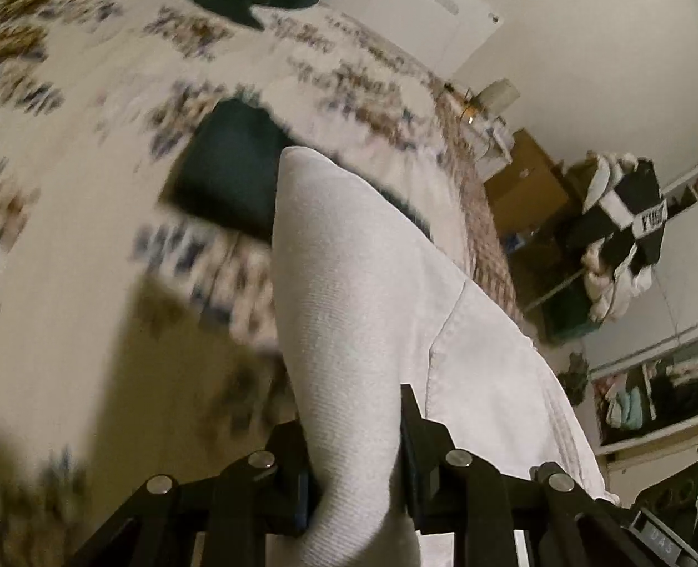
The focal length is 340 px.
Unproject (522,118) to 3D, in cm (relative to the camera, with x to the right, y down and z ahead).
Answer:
(100.2, -98.7, 164.1)

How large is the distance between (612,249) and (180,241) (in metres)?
1.754

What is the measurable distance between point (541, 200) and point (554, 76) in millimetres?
740

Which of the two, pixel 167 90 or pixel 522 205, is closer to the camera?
pixel 167 90

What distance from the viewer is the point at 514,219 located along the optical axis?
5.874ft

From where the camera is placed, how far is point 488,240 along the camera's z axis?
29.36 inches

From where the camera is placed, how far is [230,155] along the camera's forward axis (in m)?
0.360

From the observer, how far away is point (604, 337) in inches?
79.20

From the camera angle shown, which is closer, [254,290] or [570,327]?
[254,290]

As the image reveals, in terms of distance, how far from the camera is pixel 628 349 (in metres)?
1.803

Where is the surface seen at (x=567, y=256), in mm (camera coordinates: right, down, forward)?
(1121, -153, 1489)

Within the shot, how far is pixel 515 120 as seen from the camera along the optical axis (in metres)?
1.664

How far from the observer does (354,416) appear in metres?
0.089

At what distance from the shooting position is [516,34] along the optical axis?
1.214 meters

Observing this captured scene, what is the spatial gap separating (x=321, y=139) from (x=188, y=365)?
0.431 meters

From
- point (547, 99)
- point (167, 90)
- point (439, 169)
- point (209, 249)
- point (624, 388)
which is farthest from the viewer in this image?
point (624, 388)

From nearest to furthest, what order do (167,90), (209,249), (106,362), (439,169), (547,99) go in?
(106,362) → (209,249) → (167,90) → (439,169) → (547,99)

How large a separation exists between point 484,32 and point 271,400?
1.771 m

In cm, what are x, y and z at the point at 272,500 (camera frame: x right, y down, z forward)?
(-1.8, 5.1, 6.7)

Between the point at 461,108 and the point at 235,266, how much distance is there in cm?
149.6

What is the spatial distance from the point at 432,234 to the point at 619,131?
2049 mm

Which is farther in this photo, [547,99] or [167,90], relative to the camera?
[547,99]

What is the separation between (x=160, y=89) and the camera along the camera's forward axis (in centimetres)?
39.3
